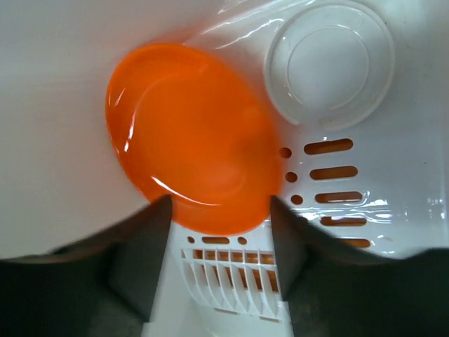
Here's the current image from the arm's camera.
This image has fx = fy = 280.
The lateral offset of the orange plate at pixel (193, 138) from the gripper fingertips is 2 cm left.
In the gripper's forward direction, the gap from the tips to the orange plate measures 7 cm.
